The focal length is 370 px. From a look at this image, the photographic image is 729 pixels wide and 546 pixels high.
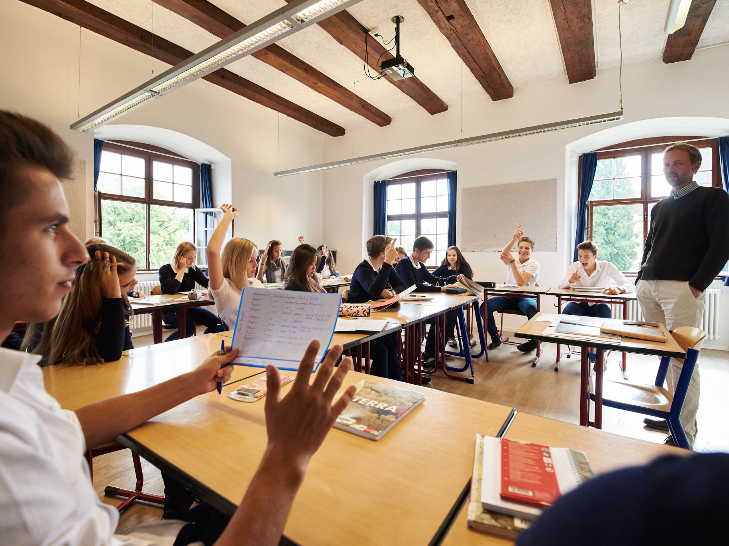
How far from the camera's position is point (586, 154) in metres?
6.11

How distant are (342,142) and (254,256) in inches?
228

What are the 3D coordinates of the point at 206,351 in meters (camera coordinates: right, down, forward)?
(-0.75, 0.37, 1.73)

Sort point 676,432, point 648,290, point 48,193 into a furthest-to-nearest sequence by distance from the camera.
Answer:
1. point 648,290
2. point 676,432
3. point 48,193

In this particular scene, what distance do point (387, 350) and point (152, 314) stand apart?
8.53 feet

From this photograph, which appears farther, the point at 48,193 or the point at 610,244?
the point at 610,244

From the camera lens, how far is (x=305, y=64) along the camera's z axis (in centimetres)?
526

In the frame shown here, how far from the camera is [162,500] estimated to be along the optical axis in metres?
1.79

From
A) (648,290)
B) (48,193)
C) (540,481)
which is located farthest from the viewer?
(648,290)

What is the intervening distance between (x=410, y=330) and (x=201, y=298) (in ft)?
7.42

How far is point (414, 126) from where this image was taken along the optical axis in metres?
7.11

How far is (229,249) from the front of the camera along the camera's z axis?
2.78 metres

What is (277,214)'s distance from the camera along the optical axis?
7384mm

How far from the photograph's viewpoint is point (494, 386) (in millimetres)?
3532

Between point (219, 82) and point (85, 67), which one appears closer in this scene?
point (85, 67)

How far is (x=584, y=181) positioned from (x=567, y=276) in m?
2.21

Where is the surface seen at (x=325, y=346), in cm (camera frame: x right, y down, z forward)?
(-10, 19, 95)

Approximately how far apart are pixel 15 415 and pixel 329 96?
21.7 ft

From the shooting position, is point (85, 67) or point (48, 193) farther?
point (85, 67)

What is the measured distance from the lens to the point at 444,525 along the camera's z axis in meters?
0.65

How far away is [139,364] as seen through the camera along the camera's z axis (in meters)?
1.52

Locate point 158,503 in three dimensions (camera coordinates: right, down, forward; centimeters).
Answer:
(-101, 113, 177)

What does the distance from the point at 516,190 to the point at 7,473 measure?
661 cm
